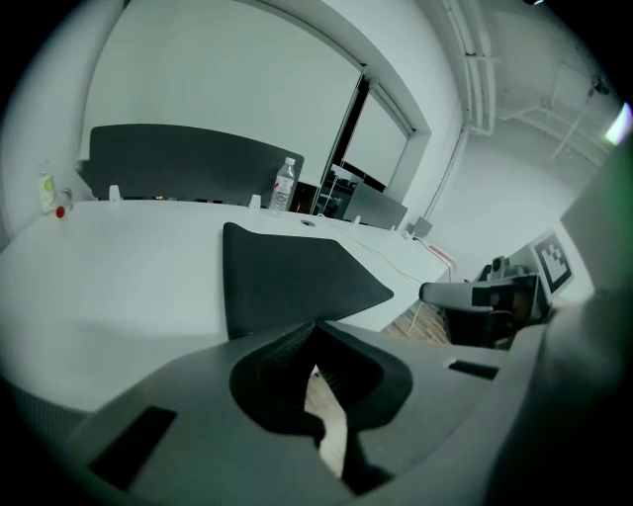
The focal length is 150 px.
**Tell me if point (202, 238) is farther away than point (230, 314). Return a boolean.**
True

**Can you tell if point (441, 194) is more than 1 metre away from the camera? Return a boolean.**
True

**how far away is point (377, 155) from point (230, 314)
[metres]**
1.402 metres.

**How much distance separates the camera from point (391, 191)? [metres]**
1.362 metres.

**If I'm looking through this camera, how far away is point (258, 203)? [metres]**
0.566 metres.

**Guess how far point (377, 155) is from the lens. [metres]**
1.067 metres.

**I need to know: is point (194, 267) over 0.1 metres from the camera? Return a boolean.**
True

